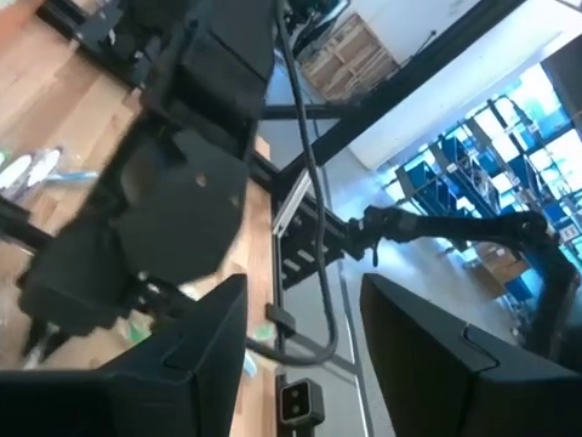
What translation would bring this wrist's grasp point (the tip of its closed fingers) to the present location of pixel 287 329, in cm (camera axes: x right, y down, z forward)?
(-1.1, 14.1, 45.9)

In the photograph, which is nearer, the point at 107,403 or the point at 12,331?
the point at 107,403

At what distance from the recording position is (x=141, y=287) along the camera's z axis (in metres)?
0.248

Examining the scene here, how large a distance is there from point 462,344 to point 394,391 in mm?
24

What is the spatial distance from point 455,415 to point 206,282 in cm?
46.4

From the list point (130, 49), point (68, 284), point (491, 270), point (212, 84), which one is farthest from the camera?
point (491, 270)

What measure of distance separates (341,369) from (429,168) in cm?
322.9

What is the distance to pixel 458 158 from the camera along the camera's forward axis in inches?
182.58

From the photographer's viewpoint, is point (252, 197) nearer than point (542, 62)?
Yes

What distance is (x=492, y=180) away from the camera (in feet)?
15.410

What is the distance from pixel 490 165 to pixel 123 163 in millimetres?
5050

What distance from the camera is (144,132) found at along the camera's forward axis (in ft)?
0.854

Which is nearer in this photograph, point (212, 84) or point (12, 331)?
point (212, 84)

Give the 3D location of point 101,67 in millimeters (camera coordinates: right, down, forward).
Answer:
(-293, -233, 593)

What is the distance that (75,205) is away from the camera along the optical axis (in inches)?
16.28

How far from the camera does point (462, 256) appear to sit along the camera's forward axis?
5325mm

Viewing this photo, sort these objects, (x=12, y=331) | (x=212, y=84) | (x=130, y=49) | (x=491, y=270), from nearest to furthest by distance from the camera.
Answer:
(x=212, y=84)
(x=12, y=331)
(x=130, y=49)
(x=491, y=270)

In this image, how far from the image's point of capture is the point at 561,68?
432.5cm

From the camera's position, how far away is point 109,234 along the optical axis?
0.250 m

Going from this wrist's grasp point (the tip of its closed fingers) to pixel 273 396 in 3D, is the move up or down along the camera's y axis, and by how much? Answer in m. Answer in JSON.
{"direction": "down", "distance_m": 0.197}

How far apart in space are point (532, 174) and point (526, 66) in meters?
1.219

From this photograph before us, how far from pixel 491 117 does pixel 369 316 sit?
5.086 metres

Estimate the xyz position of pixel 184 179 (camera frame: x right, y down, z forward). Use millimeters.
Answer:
(-56, -21, 207)

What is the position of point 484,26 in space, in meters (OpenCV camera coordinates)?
(0.287, -0.285, 0.593)

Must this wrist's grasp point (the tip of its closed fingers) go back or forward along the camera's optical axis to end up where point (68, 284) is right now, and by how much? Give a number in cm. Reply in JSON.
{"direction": "forward", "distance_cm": 10.9}

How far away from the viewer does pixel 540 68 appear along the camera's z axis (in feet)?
14.163

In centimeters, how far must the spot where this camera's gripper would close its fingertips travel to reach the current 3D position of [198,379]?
5.7
